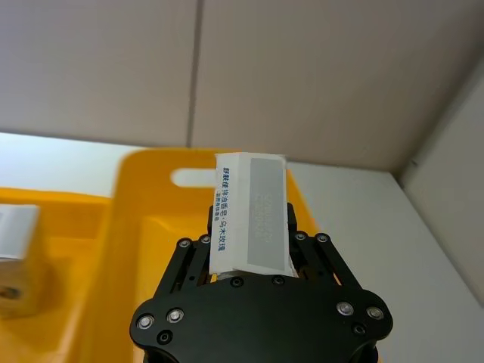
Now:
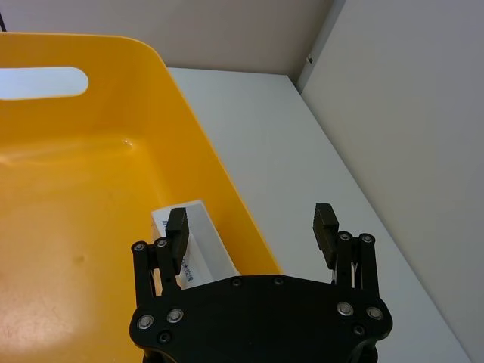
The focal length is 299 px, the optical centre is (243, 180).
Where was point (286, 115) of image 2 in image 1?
[392, 210]
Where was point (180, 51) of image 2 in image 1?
[305, 154]
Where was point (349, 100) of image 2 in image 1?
[456, 203]
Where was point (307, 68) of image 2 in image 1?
[411, 169]
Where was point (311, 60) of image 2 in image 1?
[415, 164]
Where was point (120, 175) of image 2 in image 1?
hidden
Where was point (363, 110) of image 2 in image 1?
[471, 215]
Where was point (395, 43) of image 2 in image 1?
out of view
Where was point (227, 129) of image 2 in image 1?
[341, 221]
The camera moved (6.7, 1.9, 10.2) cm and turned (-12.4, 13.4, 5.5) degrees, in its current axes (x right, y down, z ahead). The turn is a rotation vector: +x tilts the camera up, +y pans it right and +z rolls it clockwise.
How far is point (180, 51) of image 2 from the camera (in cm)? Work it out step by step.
Same point in image 1: (305, 154)
Lens distortion: small
Corrected for the turn = (305, 154) rotated by (12.4, -13.4, -5.5) degrees = (229, 85)
Disparity in x = 229 - 180 = 49 px
Pixels from centre = 229 - 243 = -14 px
Depth = (focal length * move right - pixels from centre * move ahead) / disparity = (299 * 6.7 - (-14) * 10.2) / 49 = (2003.3 - (-142.8)) / 49 = 2146.1 / 49 = 43.8 cm
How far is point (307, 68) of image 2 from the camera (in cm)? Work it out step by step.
Same point in image 1: (411, 169)
Lens distortion: small
Corrected for the turn = (411, 169) rotated by (12.4, -13.4, -5.5) degrees = (328, 95)
Disparity in y = 95 - 68 = 27 px
Pixels from centre = 95 - 180 = -85 px
Depth = (focal length * move down - pixels from centre * move ahead) / disparity = (299 * 1.9 - (-85) * 10.2) / 27 = (568.1 - (-867)) / 27 = 1435.1 / 27 = 53.2 cm
